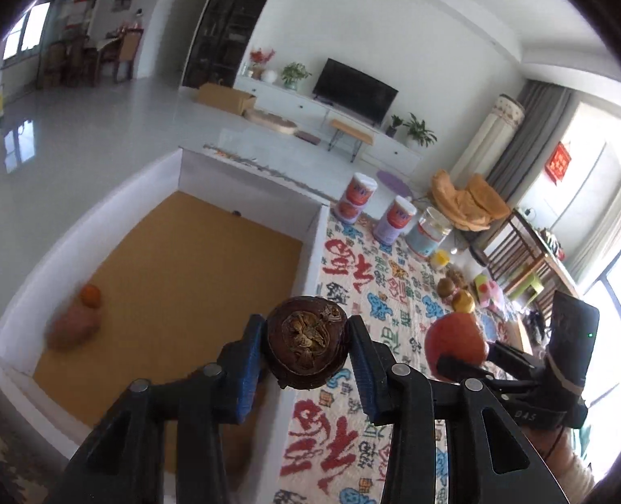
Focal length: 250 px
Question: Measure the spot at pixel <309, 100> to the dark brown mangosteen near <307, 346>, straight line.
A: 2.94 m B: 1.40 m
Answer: A

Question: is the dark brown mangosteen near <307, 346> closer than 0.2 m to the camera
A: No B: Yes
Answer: B

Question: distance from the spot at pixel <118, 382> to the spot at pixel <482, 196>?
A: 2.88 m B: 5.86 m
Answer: A

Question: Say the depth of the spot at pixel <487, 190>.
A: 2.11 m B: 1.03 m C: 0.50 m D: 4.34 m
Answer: A

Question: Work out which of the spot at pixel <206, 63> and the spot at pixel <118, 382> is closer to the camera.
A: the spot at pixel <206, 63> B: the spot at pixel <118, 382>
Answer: B

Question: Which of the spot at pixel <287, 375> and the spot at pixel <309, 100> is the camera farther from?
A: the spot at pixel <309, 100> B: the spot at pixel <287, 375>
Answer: A

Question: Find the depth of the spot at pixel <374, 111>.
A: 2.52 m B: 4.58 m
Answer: A

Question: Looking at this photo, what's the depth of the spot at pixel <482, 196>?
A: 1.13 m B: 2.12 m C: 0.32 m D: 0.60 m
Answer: B

